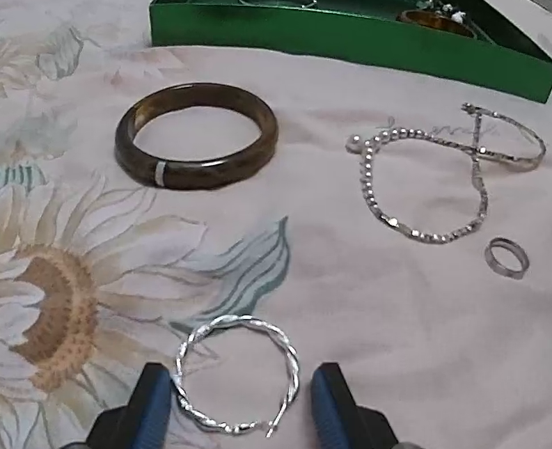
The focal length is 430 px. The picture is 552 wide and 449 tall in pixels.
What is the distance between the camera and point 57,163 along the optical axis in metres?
0.172

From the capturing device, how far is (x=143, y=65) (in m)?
0.238

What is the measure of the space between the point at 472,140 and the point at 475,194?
0.046m

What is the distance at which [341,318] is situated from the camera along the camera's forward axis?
13.5 cm

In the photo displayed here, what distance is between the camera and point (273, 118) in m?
0.199

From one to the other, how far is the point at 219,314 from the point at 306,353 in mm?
30

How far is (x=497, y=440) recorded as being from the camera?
0.358 ft

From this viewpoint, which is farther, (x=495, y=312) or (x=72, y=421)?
(x=495, y=312)

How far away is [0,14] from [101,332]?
1.331 feet

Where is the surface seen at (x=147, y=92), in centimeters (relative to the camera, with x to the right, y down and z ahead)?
(-6.8, -7.2, 21.6)

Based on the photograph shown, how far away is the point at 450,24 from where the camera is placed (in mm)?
339

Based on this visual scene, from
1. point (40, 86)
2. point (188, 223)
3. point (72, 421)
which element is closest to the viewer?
point (72, 421)

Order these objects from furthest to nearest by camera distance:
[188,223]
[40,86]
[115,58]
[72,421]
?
1. [115,58]
2. [40,86]
3. [188,223]
4. [72,421]

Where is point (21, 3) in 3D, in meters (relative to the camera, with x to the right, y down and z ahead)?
(-0.265, -0.245, 0.356)

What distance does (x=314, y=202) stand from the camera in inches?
6.68

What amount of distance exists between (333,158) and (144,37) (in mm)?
174

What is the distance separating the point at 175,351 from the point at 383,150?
134 millimetres

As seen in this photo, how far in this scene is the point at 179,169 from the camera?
16.8 cm

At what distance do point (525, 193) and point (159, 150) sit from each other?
0.179m

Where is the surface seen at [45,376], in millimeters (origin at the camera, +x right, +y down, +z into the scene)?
(-67, 44, 106)

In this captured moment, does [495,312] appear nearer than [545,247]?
Yes

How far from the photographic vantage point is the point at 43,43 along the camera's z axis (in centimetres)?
26.5

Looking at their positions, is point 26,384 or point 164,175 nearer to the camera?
point 26,384
